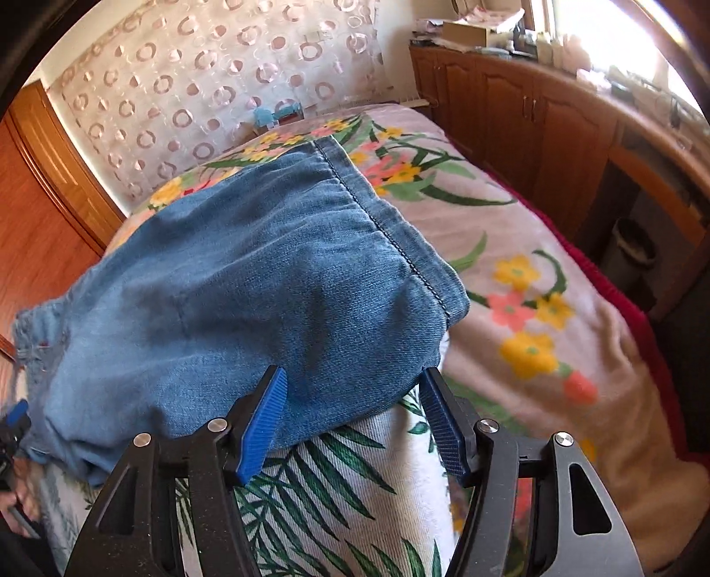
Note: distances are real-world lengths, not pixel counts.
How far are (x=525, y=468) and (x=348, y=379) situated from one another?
0.291 ft

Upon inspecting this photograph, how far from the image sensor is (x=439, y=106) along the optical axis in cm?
129.9

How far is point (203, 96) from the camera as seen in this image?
3.948 ft

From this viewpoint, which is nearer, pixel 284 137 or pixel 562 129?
pixel 562 129

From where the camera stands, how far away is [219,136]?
1.46m

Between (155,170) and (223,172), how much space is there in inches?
40.81

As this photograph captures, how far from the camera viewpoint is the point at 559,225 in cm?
88.7

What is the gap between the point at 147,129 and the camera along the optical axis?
1.20 metres

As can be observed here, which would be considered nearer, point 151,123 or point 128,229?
point 128,229

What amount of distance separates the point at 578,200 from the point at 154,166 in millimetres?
2352

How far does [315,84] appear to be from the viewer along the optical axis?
1.34 m

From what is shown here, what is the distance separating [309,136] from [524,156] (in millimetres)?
894

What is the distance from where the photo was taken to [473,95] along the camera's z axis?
3.201ft

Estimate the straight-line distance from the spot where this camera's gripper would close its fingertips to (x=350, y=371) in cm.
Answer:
0.6

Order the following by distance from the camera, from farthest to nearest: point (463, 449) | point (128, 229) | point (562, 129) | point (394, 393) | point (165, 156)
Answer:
point (165, 156) > point (128, 229) > point (562, 129) > point (394, 393) > point (463, 449)

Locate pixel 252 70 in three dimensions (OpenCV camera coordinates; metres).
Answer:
(-0.594, -1.398, 1.182)

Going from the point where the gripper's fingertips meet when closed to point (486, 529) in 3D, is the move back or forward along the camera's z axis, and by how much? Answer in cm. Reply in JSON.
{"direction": "back", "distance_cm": 9.0}

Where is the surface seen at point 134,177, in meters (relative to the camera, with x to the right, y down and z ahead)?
(-1.543, -0.896, 1.417)

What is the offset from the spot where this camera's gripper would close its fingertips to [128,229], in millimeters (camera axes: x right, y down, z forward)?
(-953, -354, 775)

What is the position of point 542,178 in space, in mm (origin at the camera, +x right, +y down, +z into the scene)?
(765, -501, 861)

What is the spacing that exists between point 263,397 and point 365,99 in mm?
1938

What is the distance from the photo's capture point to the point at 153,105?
1095 mm

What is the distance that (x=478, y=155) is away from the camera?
1.21 metres

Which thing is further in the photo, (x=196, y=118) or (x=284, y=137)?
(x=196, y=118)

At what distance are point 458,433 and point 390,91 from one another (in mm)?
1999

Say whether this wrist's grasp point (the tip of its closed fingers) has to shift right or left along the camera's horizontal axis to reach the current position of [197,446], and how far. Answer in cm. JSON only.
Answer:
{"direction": "left", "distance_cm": 4.4}

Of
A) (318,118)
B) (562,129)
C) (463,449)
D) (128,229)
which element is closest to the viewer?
(463,449)
